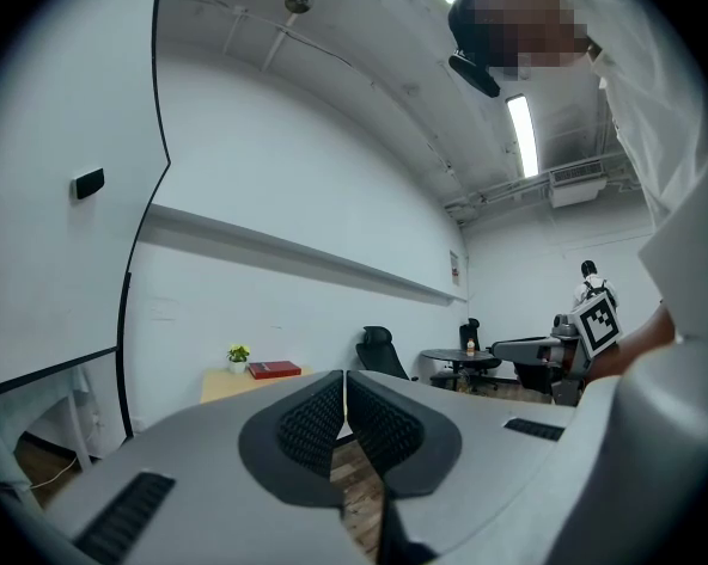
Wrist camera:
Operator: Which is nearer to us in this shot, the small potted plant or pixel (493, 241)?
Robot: the small potted plant
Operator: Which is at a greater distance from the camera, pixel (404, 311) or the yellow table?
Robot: pixel (404, 311)
